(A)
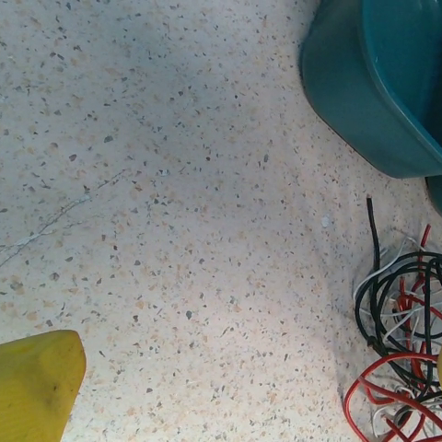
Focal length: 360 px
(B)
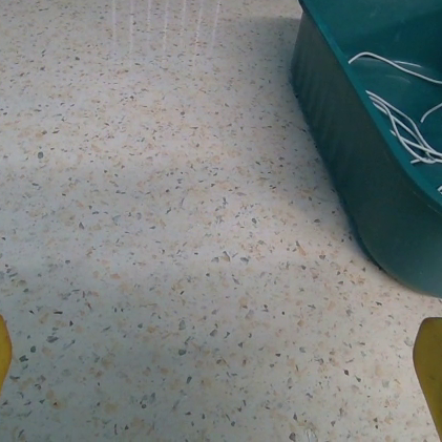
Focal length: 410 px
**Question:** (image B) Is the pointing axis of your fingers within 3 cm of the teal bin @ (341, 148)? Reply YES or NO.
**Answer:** NO.

